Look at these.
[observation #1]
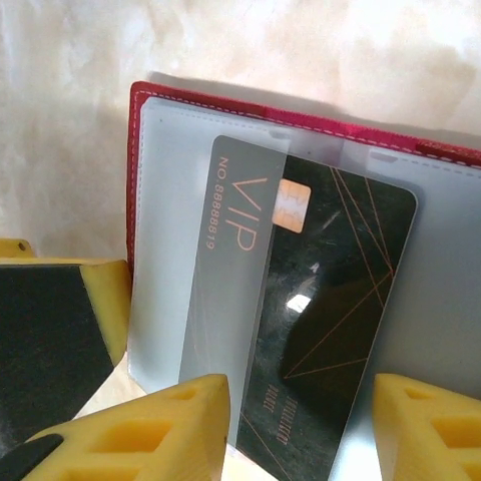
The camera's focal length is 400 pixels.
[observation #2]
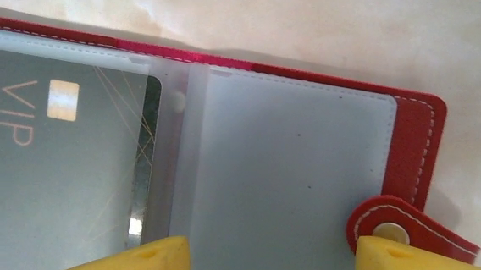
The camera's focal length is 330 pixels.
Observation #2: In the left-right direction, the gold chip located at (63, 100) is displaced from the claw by 6 cm to the left.
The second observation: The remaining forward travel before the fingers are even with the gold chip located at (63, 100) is 2 cm.
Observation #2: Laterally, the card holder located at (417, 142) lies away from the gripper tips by 4 cm to the right.
